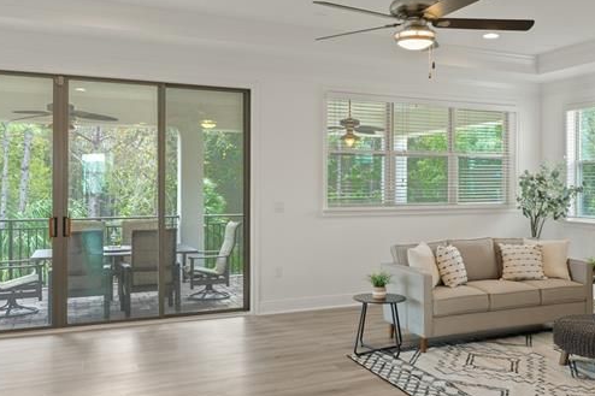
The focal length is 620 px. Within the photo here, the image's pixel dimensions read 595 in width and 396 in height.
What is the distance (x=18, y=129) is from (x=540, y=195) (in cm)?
596

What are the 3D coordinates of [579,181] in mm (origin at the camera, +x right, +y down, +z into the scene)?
(3739, -224, 7825)

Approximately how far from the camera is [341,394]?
421cm

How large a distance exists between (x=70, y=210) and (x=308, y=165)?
8.38 ft

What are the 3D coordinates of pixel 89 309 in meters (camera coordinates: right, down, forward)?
(-2.05, 1.11, 6.39)

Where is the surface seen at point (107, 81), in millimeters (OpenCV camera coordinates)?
(-1897, -1187, 6396)

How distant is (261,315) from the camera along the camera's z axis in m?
6.79

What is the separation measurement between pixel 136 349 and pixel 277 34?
131 inches

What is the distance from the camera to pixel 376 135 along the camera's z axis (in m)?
7.56

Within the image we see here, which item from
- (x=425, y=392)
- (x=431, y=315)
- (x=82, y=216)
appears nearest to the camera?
(x=425, y=392)

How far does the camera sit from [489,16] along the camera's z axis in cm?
574

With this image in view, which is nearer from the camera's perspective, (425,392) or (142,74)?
(425,392)

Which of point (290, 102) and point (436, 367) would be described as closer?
point (436, 367)

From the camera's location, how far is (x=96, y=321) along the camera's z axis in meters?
6.41

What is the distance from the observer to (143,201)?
652cm

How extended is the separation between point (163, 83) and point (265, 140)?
4.04ft

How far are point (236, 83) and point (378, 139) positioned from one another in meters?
1.91

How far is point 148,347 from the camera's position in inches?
220

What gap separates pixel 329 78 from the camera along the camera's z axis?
7.22m

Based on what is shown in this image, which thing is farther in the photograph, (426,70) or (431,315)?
(426,70)

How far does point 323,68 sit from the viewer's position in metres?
7.15

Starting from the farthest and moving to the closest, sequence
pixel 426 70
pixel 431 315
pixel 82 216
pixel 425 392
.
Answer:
pixel 426 70 → pixel 82 216 → pixel 431 315 → pixel 425 392

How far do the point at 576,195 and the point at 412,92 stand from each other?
2597mm
